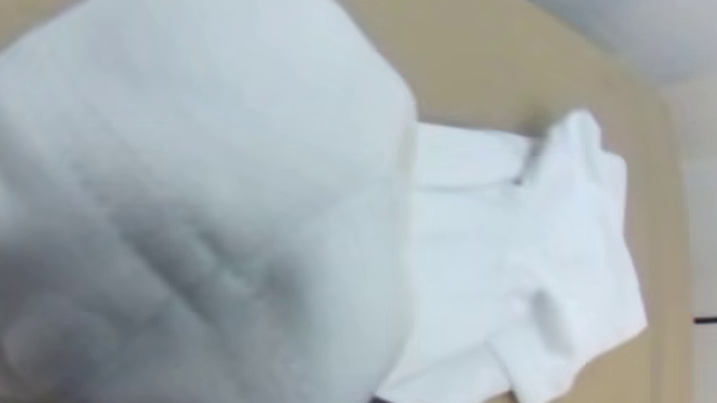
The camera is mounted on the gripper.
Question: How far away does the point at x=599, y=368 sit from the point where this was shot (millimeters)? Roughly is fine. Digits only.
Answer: 508

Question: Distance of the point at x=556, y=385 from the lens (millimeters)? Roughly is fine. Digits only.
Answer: 414

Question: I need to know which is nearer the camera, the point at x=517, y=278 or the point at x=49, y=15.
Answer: point at x=49, y=15

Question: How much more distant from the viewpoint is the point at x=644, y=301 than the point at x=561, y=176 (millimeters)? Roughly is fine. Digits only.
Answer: 187

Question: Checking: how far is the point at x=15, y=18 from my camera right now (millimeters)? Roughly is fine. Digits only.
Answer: 199

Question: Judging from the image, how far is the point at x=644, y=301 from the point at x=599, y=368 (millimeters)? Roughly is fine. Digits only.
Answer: 169

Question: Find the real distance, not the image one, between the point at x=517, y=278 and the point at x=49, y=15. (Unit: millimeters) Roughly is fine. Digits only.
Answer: 341

